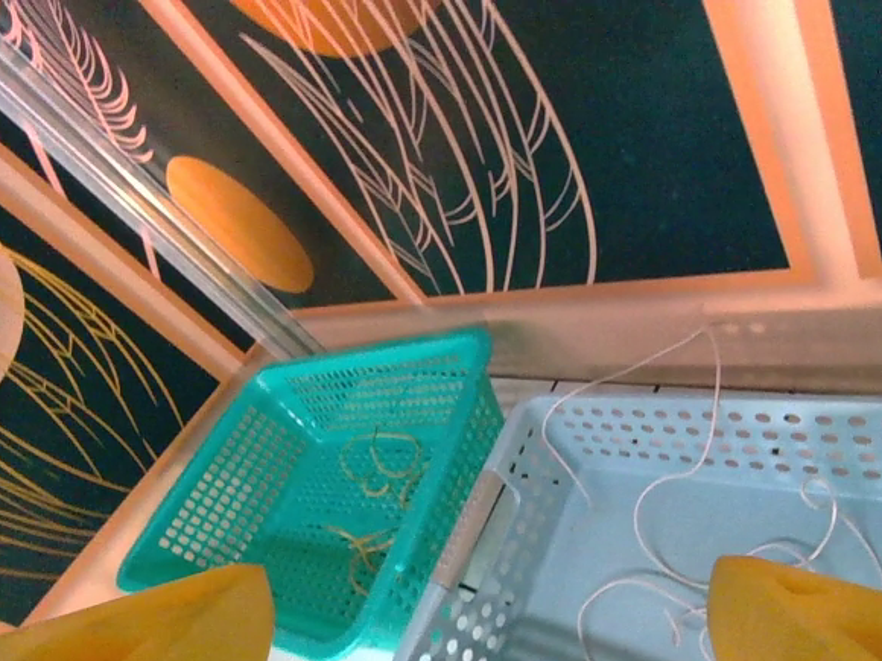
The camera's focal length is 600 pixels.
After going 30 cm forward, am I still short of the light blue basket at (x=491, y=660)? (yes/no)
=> No.
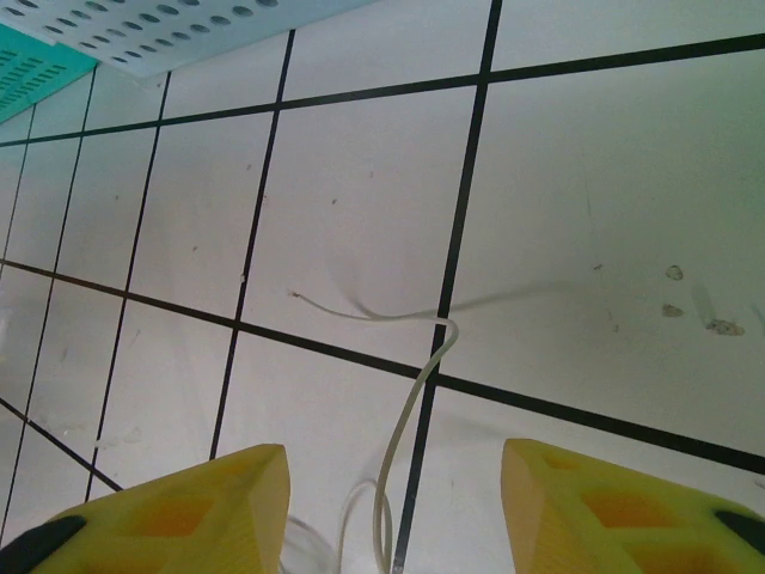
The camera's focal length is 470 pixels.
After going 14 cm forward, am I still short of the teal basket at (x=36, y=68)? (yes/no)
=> Yes.
